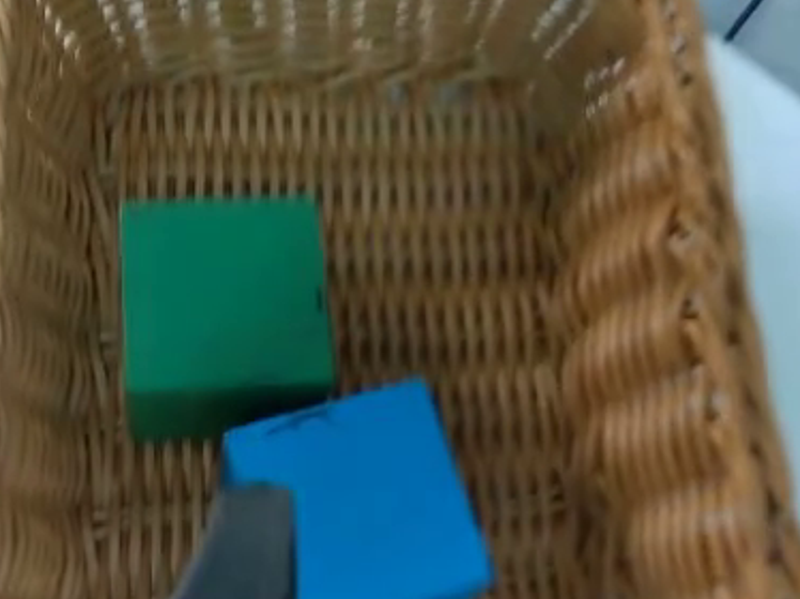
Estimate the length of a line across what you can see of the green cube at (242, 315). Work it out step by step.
Physical span ~ 5.0 cm
Edges: (123, 322), (328, 311)
Span in pixels = sqrt((328 - 123)**2 + (322 - 311)**2) = 205 px
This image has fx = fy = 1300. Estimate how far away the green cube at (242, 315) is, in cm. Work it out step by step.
Distance = focal length * physical span / span in pixels = 1300 * 5.0 / 205 = 31.7 cm
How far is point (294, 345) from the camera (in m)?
0.31
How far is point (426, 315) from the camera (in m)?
0.37
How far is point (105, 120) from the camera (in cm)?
38.4
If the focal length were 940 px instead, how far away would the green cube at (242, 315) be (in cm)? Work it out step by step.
Distance = focal length * physical span / span in pixels = 940 * 5.0 / 205 = 22.9 cm
